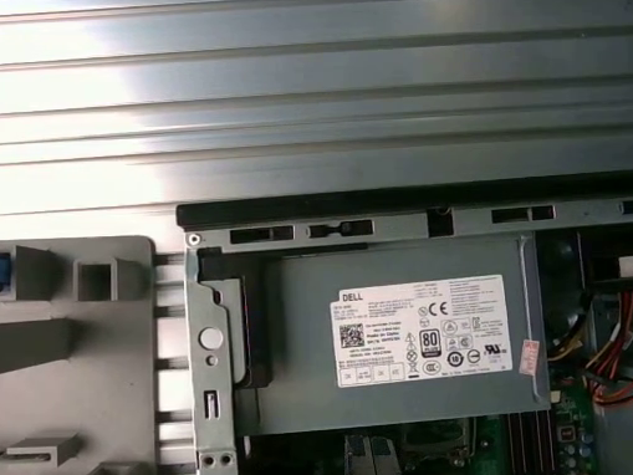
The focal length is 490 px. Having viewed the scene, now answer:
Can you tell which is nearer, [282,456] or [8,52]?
[282,456]

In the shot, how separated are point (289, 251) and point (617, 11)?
0.362 metres

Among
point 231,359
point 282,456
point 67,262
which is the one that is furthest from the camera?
point 67,262

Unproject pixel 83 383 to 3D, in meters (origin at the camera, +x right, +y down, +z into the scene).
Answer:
(-0.174, 0.109, 0.361)

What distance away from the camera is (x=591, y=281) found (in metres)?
0.218

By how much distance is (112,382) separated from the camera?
14.23 inches

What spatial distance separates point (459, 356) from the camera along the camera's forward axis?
21.2 cm

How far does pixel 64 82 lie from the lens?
0.392 meters

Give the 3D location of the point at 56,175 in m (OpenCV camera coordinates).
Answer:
(-0.201, -0.047, 0.384)

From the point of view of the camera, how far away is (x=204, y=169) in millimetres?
383

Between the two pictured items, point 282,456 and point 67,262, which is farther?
point 67,262

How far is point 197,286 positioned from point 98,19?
11.76 inches

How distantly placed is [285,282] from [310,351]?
32 millimetres

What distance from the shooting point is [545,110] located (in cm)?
38.6

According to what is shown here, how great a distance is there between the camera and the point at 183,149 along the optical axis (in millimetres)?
385

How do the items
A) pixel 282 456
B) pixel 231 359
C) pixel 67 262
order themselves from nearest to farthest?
pixel 231 359 < pixel 282 456 < pixel 67 262

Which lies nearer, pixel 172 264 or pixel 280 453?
pixel 280 453

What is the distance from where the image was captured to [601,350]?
1.029 feet

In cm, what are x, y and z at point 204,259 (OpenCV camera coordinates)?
(-4.7, 0.9, 20.7)

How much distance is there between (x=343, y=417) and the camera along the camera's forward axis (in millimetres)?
210

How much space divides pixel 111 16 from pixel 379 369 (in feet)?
1.152

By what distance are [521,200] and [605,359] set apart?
0.170 m

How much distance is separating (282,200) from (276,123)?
19.0cm
